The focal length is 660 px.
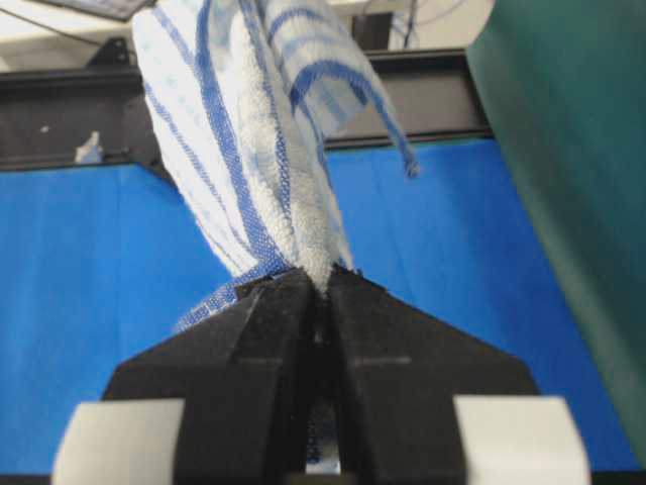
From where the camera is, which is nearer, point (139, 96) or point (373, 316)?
point (373, 316)

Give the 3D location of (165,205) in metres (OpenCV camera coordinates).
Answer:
(-0.160, -0.048, 0.683)

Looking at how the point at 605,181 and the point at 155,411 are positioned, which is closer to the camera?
the point at 155,411

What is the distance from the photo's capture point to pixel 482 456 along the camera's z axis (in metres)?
0.076

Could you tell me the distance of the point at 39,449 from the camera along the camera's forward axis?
52.9cm

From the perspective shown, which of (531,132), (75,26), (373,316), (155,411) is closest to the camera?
(155,411)

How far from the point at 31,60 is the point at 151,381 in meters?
0.979

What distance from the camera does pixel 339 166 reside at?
2.394ft

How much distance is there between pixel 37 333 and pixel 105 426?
1.850 feet

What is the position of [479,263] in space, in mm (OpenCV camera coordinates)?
(162, 11, 662)

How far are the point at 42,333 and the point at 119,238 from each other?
119 mm

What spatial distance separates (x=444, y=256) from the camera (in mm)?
665

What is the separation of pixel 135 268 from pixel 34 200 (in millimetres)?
146

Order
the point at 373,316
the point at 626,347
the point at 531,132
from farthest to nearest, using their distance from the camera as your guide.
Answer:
the point at 531,132 > the point at 626,347 > the point at 373,316

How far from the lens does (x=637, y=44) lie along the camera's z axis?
1.735ft

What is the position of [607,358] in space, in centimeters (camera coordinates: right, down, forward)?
(25.7, 9.5, 58.6)

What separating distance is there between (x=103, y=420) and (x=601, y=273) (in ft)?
1.921

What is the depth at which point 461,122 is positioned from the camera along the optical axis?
78.2cm

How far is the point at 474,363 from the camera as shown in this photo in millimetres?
86

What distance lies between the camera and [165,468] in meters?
0.076

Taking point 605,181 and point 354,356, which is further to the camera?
point 605,181

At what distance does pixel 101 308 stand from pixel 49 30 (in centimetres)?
50.6

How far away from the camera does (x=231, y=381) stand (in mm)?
83
